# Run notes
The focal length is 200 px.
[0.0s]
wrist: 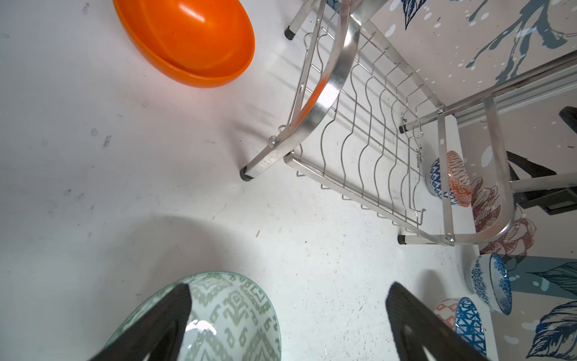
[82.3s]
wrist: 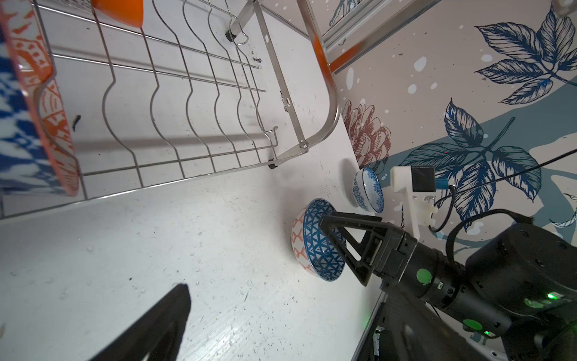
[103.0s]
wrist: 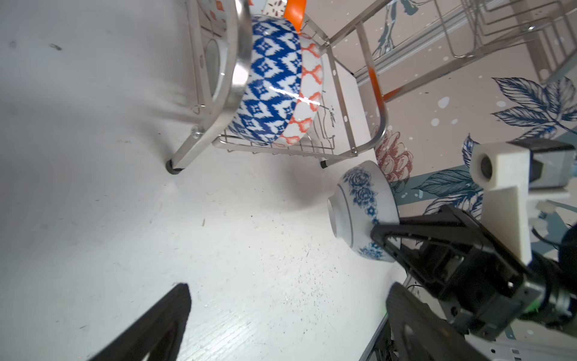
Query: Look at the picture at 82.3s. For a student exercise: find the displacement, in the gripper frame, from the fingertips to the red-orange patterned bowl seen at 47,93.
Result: 6.4 in left, 2.9 in up and 3.4 in forward
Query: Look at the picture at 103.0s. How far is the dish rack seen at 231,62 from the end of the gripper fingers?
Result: 5.0 in
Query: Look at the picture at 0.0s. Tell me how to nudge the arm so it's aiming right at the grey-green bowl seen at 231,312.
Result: 2.0 in left and 3.9 in down
